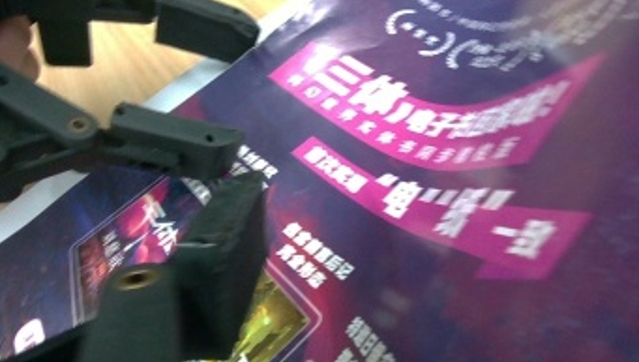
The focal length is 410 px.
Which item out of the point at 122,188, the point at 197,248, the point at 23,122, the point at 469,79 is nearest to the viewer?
the point at 197,248

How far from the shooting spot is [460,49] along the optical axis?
0.144 meters

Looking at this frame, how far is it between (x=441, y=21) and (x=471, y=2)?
13mm

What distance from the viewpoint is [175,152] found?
13.2 cm

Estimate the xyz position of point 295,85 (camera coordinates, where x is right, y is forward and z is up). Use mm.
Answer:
(-9, 158, 37)

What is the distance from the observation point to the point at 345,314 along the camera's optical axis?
4.54 inches

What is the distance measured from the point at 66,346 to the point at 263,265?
3.6 centimetres

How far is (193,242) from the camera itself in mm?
71

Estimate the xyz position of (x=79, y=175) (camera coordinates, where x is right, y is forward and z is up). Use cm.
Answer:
(-10.1, 17.5, 0.2)

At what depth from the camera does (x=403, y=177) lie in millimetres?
130

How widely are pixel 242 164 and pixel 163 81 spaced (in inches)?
3.99

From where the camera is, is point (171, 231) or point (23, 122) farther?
point (171, 231)

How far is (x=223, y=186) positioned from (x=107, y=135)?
5.6 centimetres

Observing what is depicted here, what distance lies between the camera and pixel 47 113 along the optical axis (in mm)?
117

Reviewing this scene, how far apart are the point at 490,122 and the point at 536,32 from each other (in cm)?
3.9

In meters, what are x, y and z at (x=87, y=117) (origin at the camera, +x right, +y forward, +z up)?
(-0.067, 0.120, 0.019)

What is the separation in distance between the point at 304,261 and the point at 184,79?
0.108 meters

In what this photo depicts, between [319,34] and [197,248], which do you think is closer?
[197,248]

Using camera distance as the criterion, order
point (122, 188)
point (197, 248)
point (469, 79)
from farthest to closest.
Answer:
point (122, 188), point (469, 79), point (197, 248)

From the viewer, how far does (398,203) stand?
12.6 centimetres

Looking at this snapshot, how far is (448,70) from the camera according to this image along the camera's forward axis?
14.2cm

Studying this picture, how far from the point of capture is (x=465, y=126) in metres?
0.131
